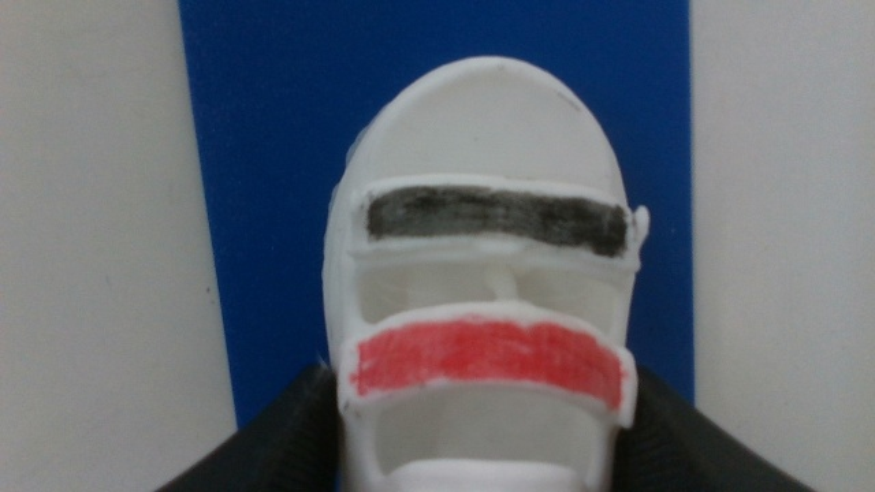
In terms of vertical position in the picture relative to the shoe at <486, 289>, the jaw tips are further down.
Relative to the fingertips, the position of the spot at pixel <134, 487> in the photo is lower.
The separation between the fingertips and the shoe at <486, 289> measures 3.8 centimeters.
